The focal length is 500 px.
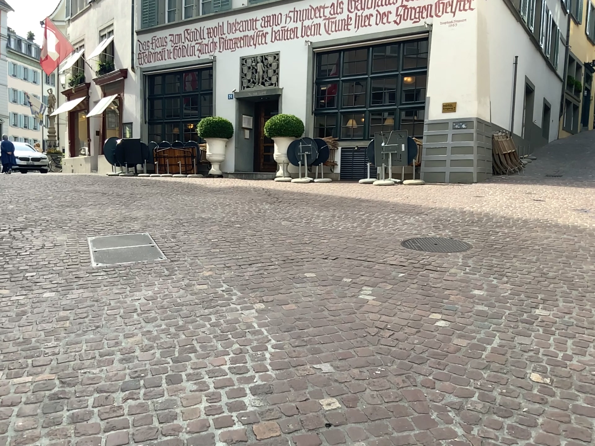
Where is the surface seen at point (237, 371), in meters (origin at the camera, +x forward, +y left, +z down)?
(2.60, 0.29, 0.78)

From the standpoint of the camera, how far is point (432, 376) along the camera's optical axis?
2562 millimetres

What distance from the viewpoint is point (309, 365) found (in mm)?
2689

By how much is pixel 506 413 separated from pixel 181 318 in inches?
80.0

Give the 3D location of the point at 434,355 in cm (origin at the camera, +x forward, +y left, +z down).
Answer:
(280, -80, 75)

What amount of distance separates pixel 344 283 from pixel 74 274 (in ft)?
7.69

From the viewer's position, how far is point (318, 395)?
7.84 ft

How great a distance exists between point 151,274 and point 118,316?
1.04m

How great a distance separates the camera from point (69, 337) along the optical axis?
300cm

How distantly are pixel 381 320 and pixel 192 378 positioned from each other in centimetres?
135

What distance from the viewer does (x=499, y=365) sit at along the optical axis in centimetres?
267

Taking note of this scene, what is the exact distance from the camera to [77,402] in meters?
2.30

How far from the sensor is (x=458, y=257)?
481 cm

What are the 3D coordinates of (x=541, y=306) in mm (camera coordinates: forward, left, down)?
(3482, -1749, 587)

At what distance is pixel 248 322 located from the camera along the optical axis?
3244mm

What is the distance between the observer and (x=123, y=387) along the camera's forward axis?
2428 mm

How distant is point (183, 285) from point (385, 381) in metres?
2.04
